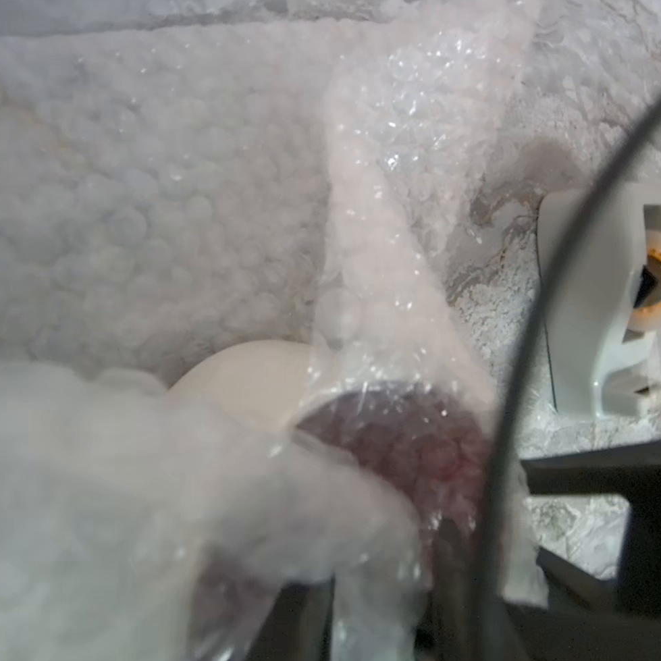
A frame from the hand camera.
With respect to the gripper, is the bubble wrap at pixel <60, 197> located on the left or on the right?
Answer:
I'd say left.
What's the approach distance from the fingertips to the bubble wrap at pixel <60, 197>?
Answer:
Estimated 6.9 centimeters.
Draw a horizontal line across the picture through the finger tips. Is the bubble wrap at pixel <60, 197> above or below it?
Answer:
In the picture, the bubble wrap at pixel <60, 197> is above the finger tips.
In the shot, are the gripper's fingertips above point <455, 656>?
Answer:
Yes.
